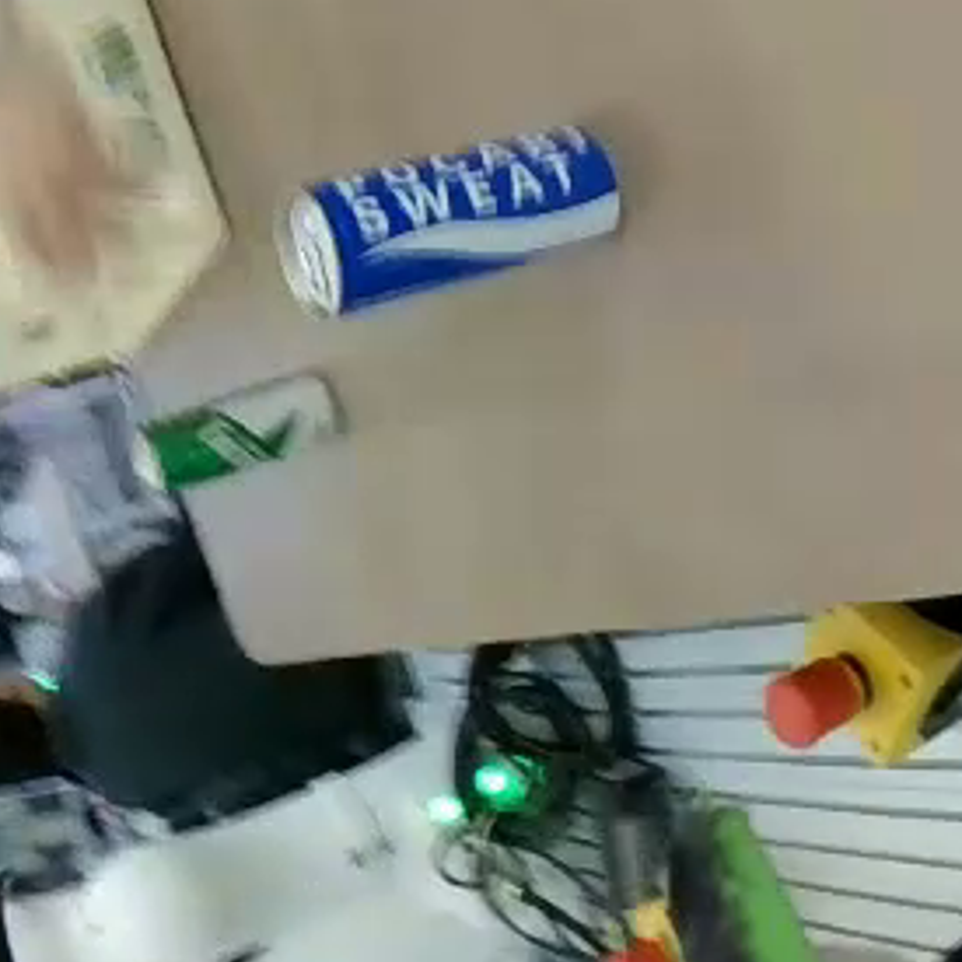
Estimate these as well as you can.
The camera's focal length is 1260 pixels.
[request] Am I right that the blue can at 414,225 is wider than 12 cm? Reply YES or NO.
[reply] NO.
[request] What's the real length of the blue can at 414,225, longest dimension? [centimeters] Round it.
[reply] 14 cm.
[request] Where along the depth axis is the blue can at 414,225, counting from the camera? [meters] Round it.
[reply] 0.46 m.
